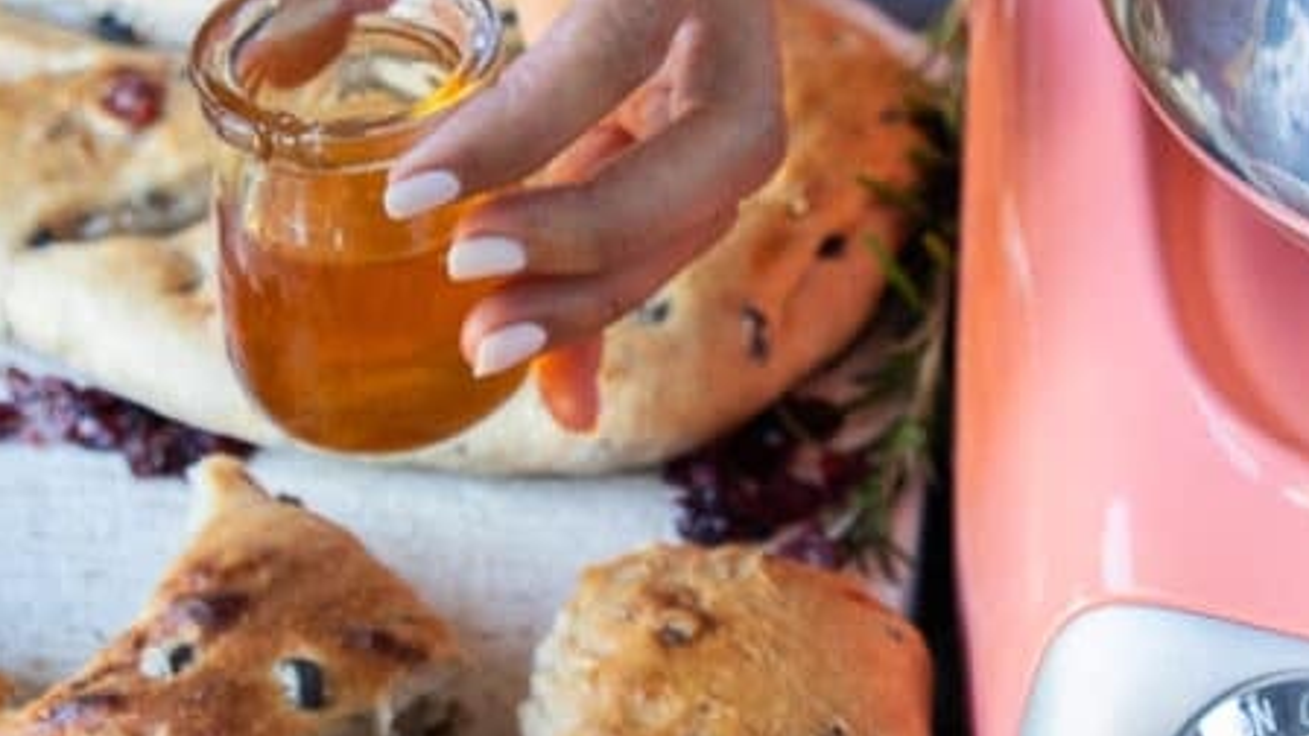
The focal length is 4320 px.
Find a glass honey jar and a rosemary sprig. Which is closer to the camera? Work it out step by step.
Glass honey jar: pixel (325, 197), depth ≈ 77.3 cm
Rosemary sprig: pixel (910, 311), depth ≈ 92.7 cm
Compare the depths: 77.3 < 92.7
Closer: glass honey jar
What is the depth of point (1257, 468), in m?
0.721
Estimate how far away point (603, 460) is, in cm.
88.2
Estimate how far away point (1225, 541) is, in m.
0.722
